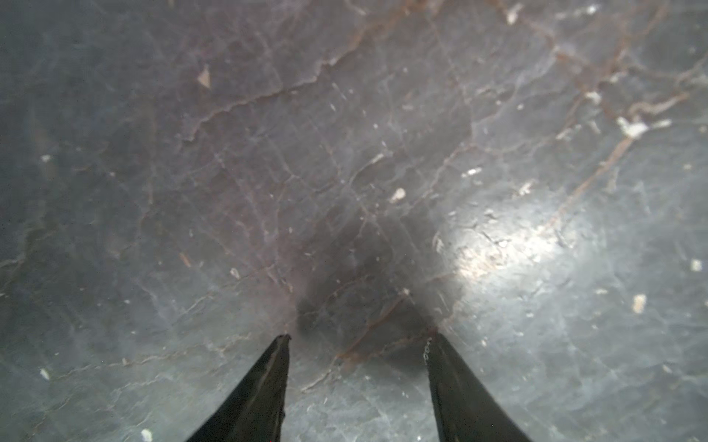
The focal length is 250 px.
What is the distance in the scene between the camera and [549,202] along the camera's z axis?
0.080 m

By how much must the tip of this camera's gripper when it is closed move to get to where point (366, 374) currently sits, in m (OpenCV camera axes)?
(0.004, 0.012, 0.007)

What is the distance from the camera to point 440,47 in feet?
0.243

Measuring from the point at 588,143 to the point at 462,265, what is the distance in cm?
5.1

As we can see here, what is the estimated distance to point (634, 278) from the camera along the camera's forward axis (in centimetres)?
8.2

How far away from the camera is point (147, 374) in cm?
11.7

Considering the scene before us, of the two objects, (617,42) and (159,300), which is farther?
(159,300)

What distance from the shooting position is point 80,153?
0.095 metres

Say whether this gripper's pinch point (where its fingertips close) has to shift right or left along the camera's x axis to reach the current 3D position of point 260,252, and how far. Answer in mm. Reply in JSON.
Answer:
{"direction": "left", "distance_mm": 38}

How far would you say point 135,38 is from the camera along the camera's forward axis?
8.3 cm

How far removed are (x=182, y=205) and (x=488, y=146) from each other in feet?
0.366

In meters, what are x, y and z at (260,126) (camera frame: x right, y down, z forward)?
(-0.033, -0.028, 0.085)

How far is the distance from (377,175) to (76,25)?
4.50 inches

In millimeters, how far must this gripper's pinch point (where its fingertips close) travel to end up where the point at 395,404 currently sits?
30

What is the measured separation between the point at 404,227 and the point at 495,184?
3.2 cm

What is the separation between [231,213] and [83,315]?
0.091 m

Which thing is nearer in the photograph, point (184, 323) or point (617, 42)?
point (617, 42)

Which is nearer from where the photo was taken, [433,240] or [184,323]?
[433,240]

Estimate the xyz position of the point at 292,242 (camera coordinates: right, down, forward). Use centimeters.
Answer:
(-2.4, 1.0, 9.3)

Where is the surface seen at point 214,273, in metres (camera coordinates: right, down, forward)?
(-0.058, 0.022, 0.100)

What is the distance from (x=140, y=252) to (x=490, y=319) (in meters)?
0.141

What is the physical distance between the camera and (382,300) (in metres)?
0.094

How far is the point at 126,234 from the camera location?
0.331 ft

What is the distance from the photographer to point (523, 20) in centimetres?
7.0

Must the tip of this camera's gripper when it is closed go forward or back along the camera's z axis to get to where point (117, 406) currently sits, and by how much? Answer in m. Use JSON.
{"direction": "forward", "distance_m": 0.028}
